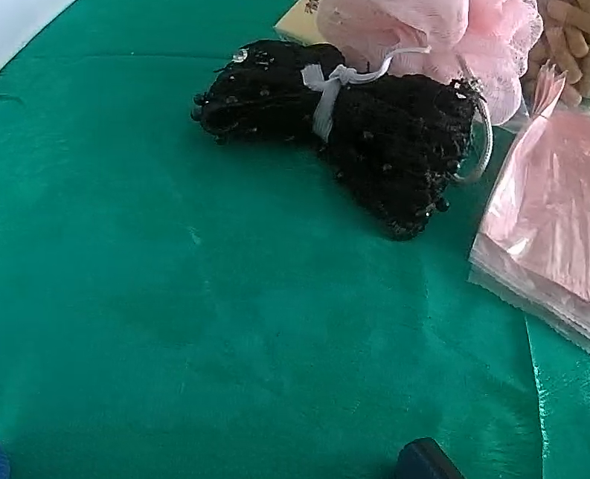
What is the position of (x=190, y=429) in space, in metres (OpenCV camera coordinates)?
(-0.026, 0.048, 0.108)

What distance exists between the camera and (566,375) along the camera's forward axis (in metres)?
0.143

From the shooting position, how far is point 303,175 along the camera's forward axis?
0.612 feet

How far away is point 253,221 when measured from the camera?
0.163 meters

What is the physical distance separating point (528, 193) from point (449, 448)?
125 millimetres

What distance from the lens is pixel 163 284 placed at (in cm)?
13.8

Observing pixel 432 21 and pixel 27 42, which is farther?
pixel 27 42

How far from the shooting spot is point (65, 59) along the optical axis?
239 mm

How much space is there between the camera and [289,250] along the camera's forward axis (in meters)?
0.157

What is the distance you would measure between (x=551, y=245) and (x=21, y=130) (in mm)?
238

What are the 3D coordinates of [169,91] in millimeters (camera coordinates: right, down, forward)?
(-60, -77, 220)

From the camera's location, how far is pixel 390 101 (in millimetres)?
170

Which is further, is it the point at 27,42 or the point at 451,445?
the point at 27,42

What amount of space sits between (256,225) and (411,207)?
0.058 metres

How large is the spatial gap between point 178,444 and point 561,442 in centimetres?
12.3

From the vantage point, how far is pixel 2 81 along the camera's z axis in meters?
0.217

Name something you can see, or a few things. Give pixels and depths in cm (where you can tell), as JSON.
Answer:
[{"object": "pink mesh pouf", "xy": [432, 15]}, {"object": "green tabletop", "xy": [164, 275], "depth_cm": 14.0}]

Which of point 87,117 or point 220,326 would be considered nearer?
point 220,326
